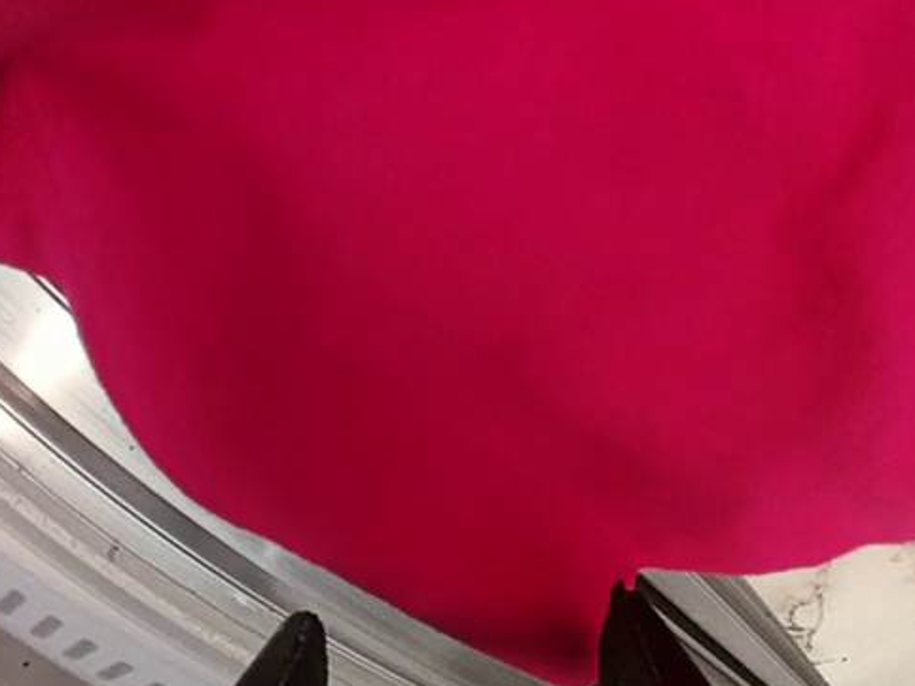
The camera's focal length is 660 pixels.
Question: L/R offset to the red cloth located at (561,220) from the tips? In cm, please.
Answer: 1.4 centimeters to the right

Question: How far away along the pointing direction is the red cloth from the gripper fingertips? In cm, please.
Answer: 1.5 centimeters

Question: Determine the vertical component, in the gripper camera image, of the red cloth's offset from the gripper's pointing line. In cm, please.
Answer: 6.3 centimeters up

